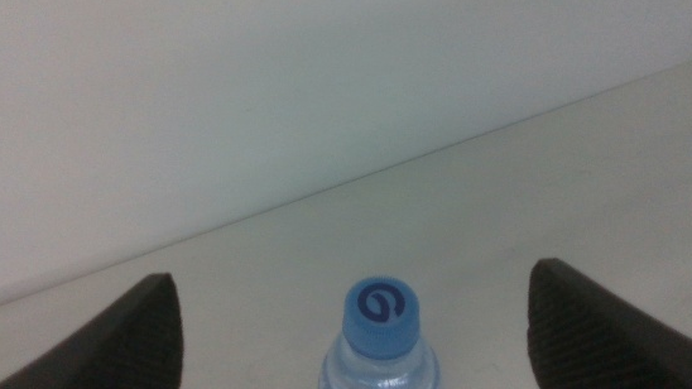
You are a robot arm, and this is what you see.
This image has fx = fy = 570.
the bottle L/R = right
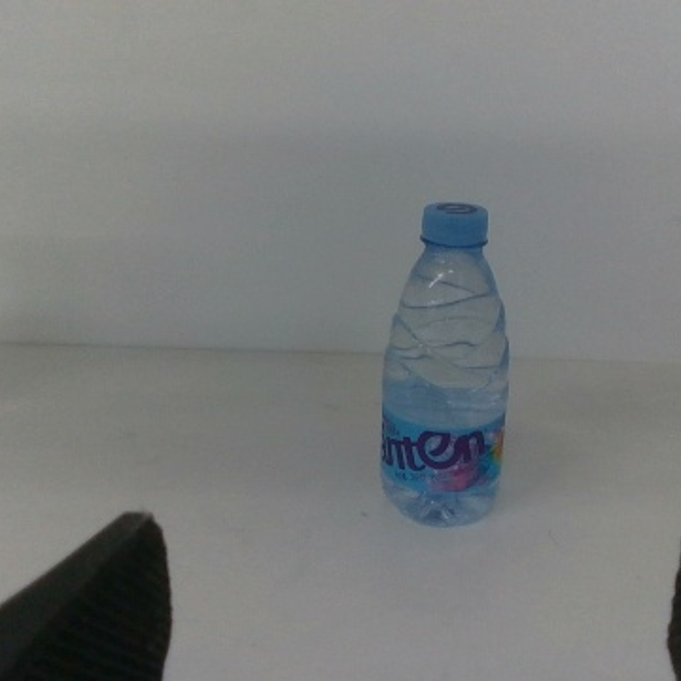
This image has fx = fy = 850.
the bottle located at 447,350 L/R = right
